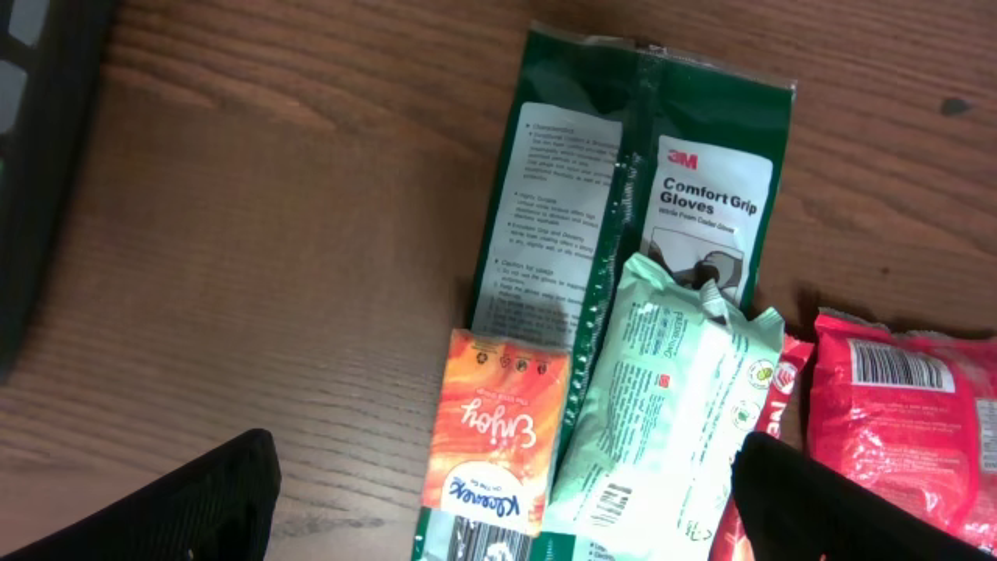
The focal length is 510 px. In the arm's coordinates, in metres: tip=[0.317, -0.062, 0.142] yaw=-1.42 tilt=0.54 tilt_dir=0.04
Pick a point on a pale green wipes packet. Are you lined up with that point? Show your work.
Pale green wipes packet: pixel (662, 388)
Spot straight below the gripper: (481, 387)
Gap right in the picture ≈ 0.077 m
Gap up in the picture ≈ -0.002 m
Picture right, in the arm's axes = (cos(yaw), sin(yaw)) = (cos(-1.42), sin(-1.42)) = (0.150, -0.989)
Picture up, in the arm's axes = (-sin(yaw), cos(yaw)) = (0.989, 0.150)
Move = gap right × picture right + gap up × picture up = 0.077 × (0.150, -0.989) + (-0.002) × (0.989, 0.150) = (0.010, -0.076) m
New position = tip + move = (0.317, -0.062) + (0.010, -0.076) = (0.327, -0.138) m
Distance to move = √(0.010² + (-0.076)²) = 0.077 m
Lined up (within 0.02 m)? 0.077 ≥ 0.02, so no
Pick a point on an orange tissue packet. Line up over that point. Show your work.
Orange tissue packet: pixel (499, 437)
Spot straight below the gripper: (481, 387)
Gap right in the picture ≈ 0.007 m
Gap up in the picture ≈ -0.019 m
Picture right, in the arm's axes = (cos(yaw), sin(yaw)) = (cos(-1.42), sin(-1.42)) = (0.150, -0.989)
Picture up, in the arm's axes = (-sin(yaw), cos(yaw)) = (0.989, 0.150)
Move = gap right × picture right + gap up × picture up = 0.007 × (0.150, -0.989) + (-0.019) × (0.989, 0.150) = (-0.018, -0.010) m
New position = tip + move = (0.317, -0.062) + (-0.018, -0.010) = (0.299, -0.072) m
Distance to move = √((-0.018)² + (-0.010)²) = 0.021 m
Lined up already (within 0.02 m)? 0.021 ≥ 0.02, so no
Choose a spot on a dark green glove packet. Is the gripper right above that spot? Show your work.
Dark green glove packet: pixel (684, 172)
Spot straight below the gripper: (481, 387)
Gap right in the picture ≈ 0.098 m
Gap up in the picture ≈ 0.099 m
Picture right, in the arm's axes = (cos(yaw), sin(yaw)) = (cos(-1.42), sin(-1.42)) = (0.150, -0.989)
Picture up, in the arm's axes = (-sin(yaw), cos(yaw)) = (0.989, 0.150)
Move = gap right × picture right + gap up × picture up = 0.098 × (0.150, -0.989) + 0.099 × (0.989, 0.150) = (0.113, -0.082) m
New position = tip + move = (0.317, -0.062) + (0.113, -0.082) = (0.430, -0.144) m
Distance to move = √(0.113² + (-0.082)²) = 0.140 m
Lined up (within 0.02 m)? 0.140 ≥ 0.02, so no
